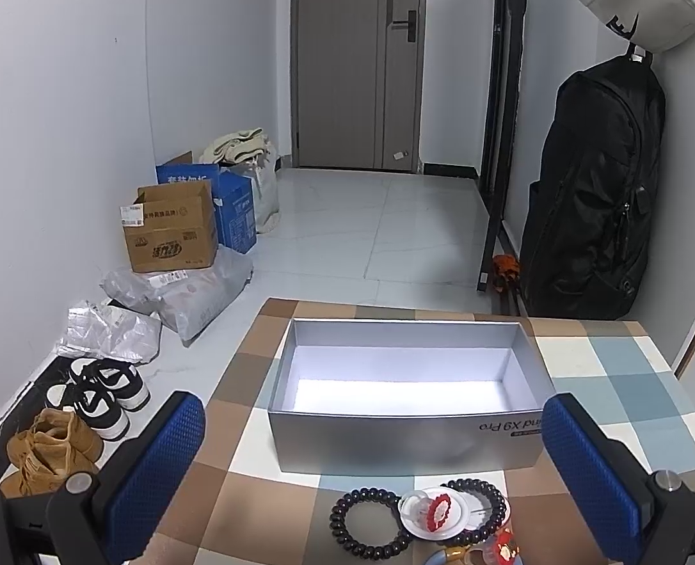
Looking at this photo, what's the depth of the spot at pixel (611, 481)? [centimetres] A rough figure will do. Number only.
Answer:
6
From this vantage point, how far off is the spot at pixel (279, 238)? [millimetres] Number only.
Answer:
1603
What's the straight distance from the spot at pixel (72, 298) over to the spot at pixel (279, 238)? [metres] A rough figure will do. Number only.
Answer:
0.89
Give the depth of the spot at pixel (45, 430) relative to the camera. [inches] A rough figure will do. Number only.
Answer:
24
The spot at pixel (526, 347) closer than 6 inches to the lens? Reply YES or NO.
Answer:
NO
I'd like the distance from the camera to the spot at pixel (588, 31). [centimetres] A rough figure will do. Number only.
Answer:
65
